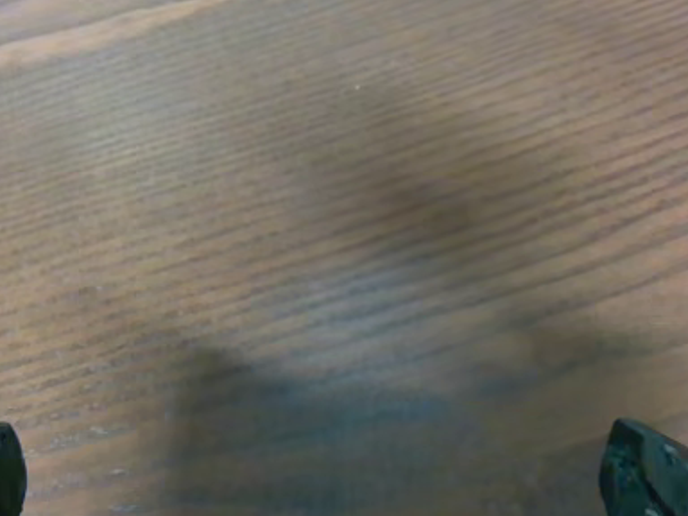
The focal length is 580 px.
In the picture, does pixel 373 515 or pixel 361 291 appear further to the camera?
pixel 361 291

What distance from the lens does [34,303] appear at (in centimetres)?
16.6

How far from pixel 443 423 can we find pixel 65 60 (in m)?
0.190

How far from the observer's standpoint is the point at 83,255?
0.567ft

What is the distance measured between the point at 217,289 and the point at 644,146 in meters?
0.131

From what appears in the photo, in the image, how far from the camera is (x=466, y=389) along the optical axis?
0.145 meters

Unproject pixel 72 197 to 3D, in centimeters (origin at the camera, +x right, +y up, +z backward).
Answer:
(-8.9, 2.0, -18.4)

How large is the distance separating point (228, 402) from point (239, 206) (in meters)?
0.060

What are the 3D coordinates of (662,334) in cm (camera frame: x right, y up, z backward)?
(7.8, -1.9, -14.8)

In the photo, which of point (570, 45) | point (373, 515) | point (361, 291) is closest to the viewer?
point (373, 515)

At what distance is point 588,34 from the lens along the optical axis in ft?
0.650

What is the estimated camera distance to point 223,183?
18.1cm

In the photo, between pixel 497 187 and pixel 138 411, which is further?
pixel 497 187

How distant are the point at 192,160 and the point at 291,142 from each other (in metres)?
0.033

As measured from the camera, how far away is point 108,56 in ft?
0.703

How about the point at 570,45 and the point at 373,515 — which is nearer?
the point at 373,515

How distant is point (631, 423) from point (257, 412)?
3.40 inches

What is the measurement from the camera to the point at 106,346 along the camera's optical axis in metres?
0.158

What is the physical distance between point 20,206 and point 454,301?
0.463 feet

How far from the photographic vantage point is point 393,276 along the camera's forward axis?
162 mm

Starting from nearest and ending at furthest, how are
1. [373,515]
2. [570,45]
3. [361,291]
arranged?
[373,515] → [361,291] → [570,45]

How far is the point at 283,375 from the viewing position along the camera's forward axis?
15.0cm

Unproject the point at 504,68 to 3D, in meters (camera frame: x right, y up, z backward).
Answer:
(0.052, 0.062, -0.194)
